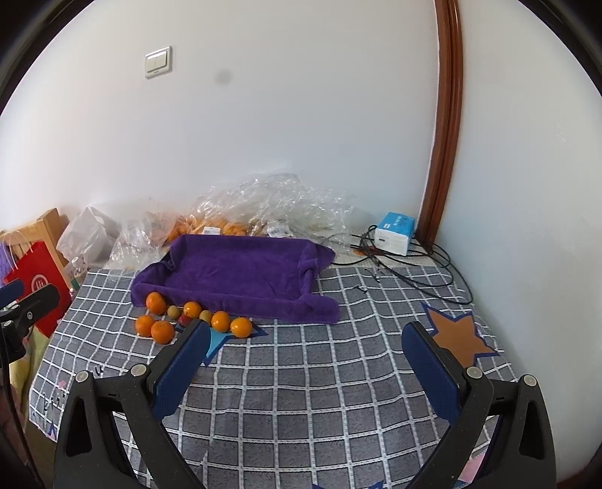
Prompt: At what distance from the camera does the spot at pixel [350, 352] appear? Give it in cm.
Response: 32.4 cm, roughly.

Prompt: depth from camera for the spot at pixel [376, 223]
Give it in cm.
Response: Close to 70.3 cm.

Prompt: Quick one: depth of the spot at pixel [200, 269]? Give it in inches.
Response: The spot at pixel [200, 269] sits about 18.7 in away.

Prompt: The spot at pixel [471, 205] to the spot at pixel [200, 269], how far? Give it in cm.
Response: approx 68.0 cm

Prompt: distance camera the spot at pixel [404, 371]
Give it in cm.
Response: It's about 27.9 cm away.

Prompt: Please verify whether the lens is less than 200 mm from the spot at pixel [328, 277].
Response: no

